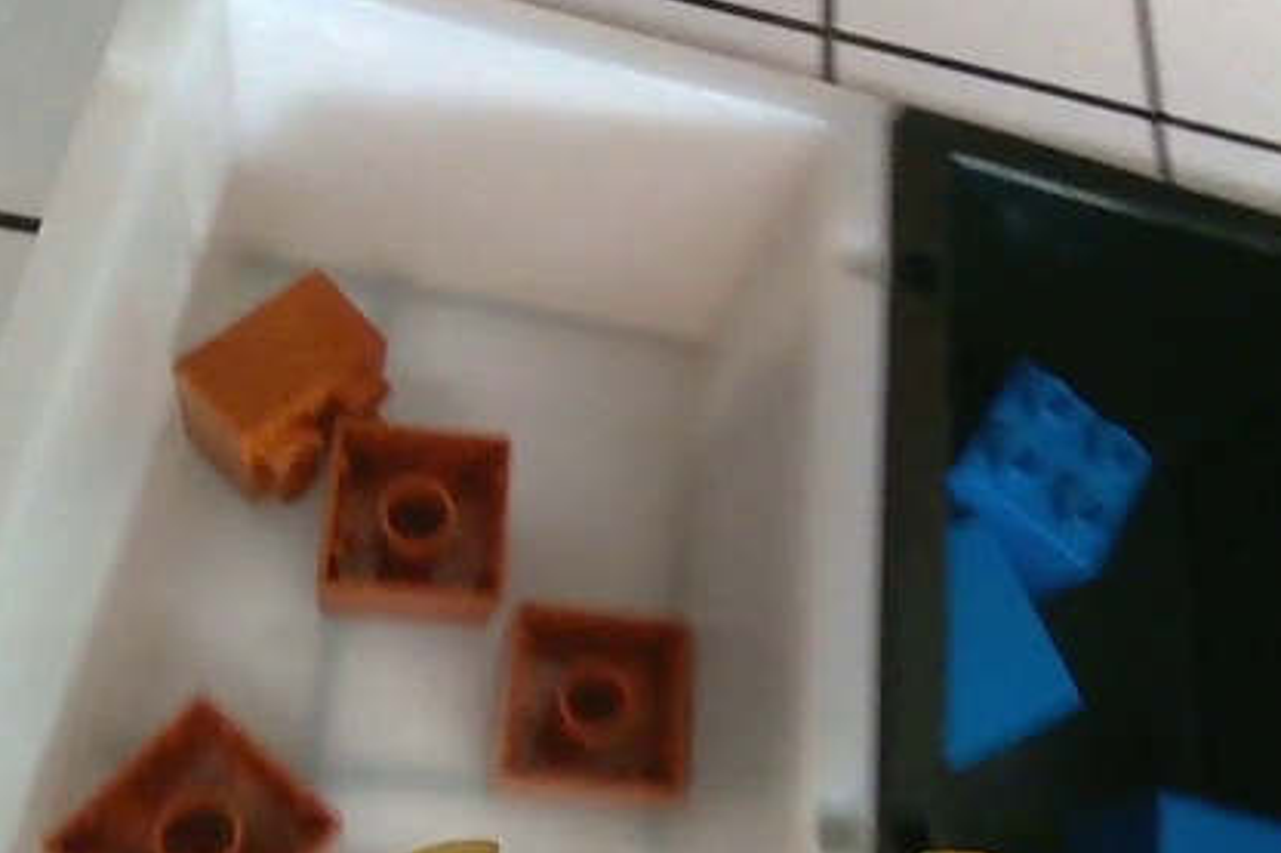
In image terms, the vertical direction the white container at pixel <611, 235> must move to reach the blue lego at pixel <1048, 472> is down.
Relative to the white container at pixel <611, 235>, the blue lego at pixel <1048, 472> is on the right in the image.
